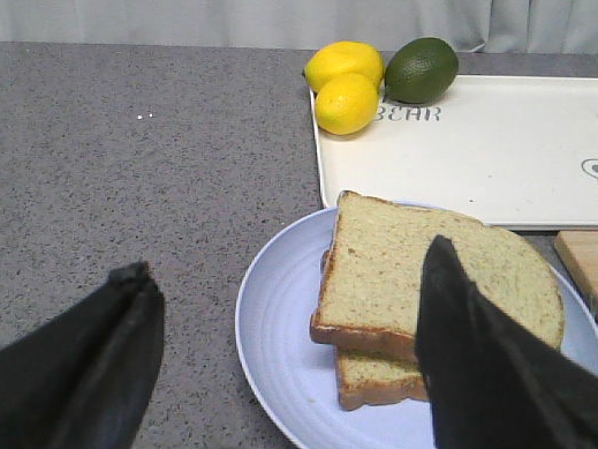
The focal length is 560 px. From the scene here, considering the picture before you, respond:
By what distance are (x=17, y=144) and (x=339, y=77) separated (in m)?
0.32

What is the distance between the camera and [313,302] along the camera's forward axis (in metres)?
0.40

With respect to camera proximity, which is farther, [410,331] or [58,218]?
[58,218]

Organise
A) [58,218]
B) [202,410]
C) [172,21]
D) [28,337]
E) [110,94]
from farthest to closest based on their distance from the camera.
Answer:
[172,21]
[110,94]
[58,218]
[202,410]
[28,337]

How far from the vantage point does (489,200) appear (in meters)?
0.49

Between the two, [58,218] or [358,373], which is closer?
[358,373]

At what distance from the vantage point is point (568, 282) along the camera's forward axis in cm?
42.5

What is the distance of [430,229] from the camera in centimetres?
37.3

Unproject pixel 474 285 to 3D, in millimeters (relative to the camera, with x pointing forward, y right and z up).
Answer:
(101, 31, -11)

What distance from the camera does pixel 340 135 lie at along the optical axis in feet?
1.85

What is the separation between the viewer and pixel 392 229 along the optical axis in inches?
14.58

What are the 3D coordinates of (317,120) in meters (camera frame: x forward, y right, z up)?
(0.553, 0.018, 0.103)

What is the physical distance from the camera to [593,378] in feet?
0.26

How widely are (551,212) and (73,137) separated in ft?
1.46

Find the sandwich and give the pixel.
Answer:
[394, 373]

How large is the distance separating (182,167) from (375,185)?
177 millimetres

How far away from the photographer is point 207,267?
426 millimetres

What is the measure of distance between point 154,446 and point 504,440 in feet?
0.91
